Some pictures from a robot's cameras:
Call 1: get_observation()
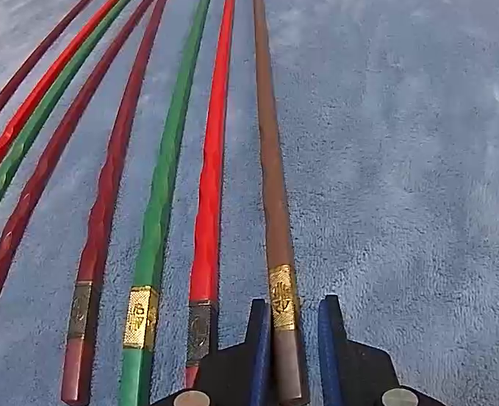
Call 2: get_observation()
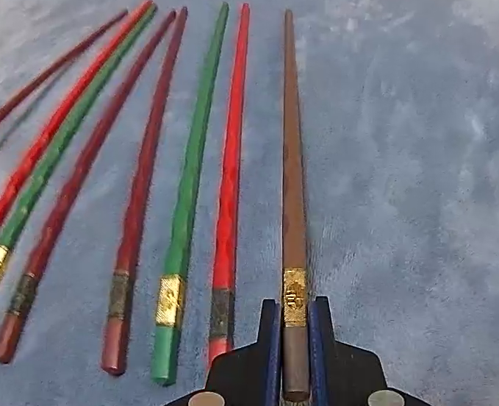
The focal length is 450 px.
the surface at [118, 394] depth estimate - 5.8in.
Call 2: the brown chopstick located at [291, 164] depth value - 7.3in.
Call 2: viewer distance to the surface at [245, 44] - 10.0in.
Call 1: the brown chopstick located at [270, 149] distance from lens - 6.3in.
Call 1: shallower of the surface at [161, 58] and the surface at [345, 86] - The surface at [345, 86].
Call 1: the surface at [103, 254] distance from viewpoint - 5.9in.
